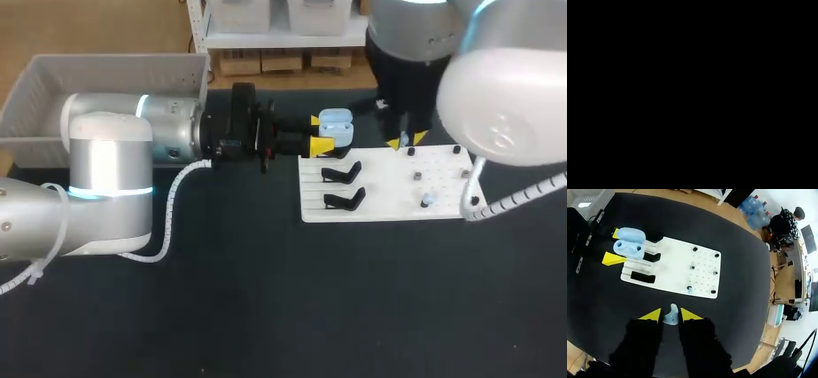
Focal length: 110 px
If I'm looking through this camera, how far away is the spot at pixel (625, 202)? Give it in mm. No need to be exact. Answer: 262
For the spot at pixel (736, 330) and the spot at pixel (674, 329), which is farther from the camera? Answer: spot at pixel (736, 330)
From the camera, how far is the spot at pixel (643, 266)? Give it in mm. No need to be exact. Answer: 272
hey which is further back, the spot at pixel (744, 314) or the spot at pixel (728, 216) Answer: spot at pixel (728, 216)
Depth estimate for the spot at pixel (597, 284), please. Give it in mm. No need to be exact. Answer: 226
How far from the spot at pixel (643, 266) is the spot at pixel (736, 330)? Give it in mm. No need to be exact. Answer: 407
